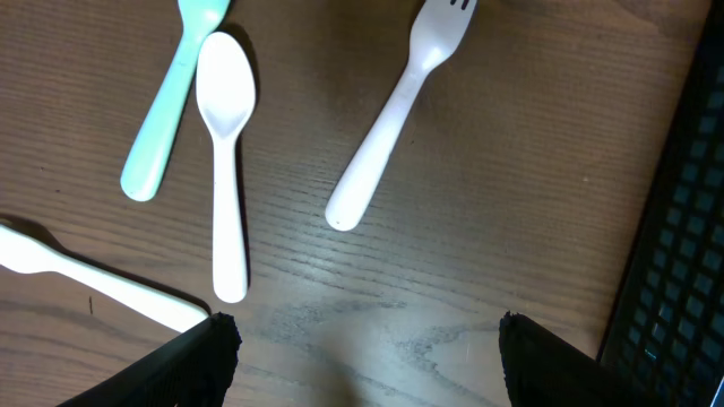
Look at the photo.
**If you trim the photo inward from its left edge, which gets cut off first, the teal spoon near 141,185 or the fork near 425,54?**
The teal spoon

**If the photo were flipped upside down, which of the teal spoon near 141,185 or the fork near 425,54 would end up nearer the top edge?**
The teal spoon

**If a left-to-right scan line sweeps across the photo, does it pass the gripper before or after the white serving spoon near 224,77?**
After

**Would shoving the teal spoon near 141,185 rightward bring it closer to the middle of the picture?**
Yes

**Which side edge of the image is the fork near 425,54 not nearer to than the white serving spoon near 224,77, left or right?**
Left

